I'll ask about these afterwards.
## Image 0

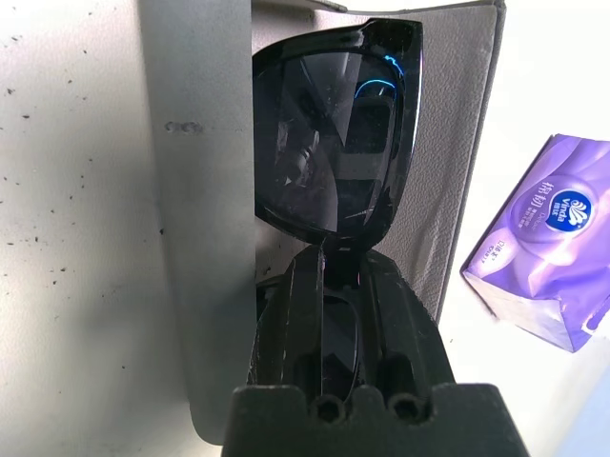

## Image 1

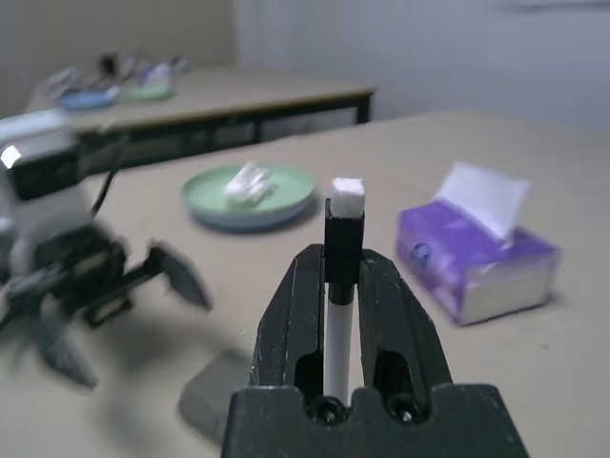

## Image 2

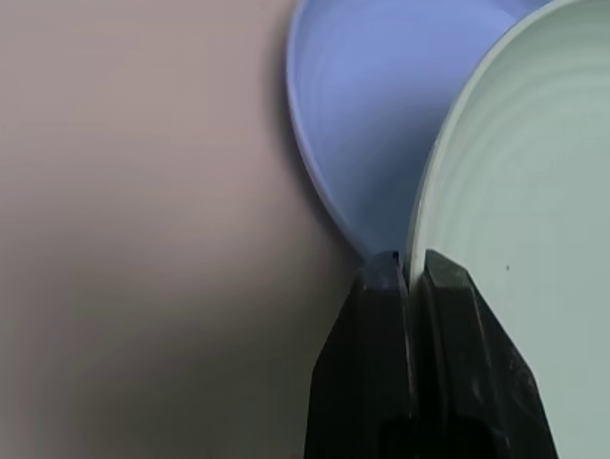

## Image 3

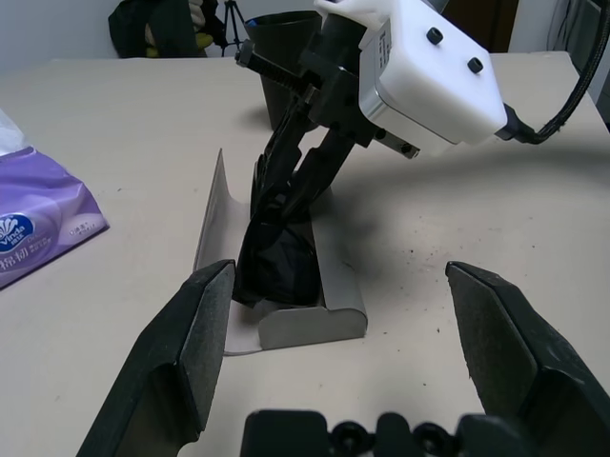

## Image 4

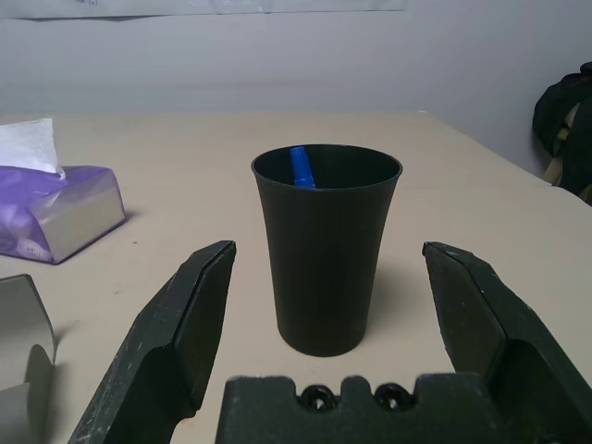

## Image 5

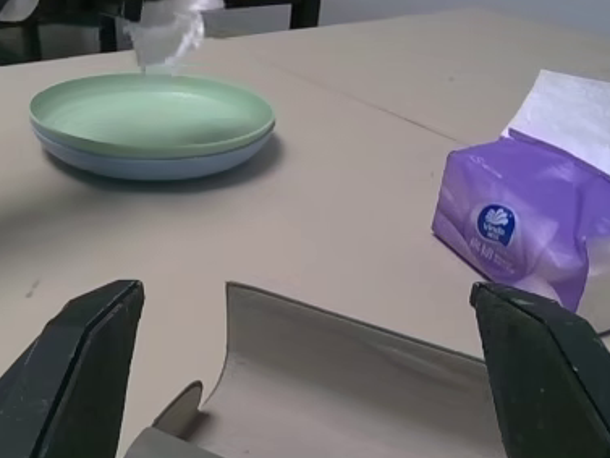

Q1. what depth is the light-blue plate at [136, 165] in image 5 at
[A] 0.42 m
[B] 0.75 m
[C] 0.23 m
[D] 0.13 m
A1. A

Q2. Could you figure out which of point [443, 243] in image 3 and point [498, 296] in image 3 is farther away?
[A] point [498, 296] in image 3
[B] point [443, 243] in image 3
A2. B

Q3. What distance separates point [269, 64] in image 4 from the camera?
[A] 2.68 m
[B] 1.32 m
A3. B

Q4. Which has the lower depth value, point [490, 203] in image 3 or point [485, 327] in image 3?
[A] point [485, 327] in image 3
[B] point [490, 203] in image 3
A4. A

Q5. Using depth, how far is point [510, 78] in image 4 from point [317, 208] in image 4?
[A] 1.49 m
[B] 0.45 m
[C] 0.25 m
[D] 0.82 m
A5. A

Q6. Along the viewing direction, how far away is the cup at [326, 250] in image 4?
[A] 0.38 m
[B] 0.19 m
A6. B

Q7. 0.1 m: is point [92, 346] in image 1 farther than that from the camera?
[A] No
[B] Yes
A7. B

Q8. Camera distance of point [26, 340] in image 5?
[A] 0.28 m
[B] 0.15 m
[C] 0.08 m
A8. A

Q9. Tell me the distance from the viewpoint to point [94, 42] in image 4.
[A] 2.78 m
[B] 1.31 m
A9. B

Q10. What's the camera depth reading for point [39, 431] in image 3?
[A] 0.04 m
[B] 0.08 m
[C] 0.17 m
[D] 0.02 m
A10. C

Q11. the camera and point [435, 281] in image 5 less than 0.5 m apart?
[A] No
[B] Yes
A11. B

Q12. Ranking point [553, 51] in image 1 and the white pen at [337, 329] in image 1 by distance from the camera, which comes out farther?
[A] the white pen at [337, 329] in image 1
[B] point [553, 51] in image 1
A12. B

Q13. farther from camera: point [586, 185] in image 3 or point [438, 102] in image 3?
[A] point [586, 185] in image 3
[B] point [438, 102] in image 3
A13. A

